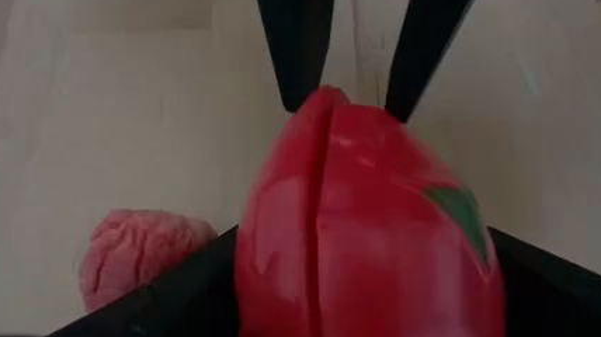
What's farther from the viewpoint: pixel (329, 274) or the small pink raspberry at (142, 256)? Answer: small pink raspberry at (142, 256)
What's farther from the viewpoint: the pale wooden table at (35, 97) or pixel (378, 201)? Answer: pale wooden table at (35, 97)
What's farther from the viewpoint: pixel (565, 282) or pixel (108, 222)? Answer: pixel (108, 222)
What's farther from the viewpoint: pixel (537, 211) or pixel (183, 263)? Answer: pixel (537, 211)
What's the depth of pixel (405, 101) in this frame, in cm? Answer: 9.5
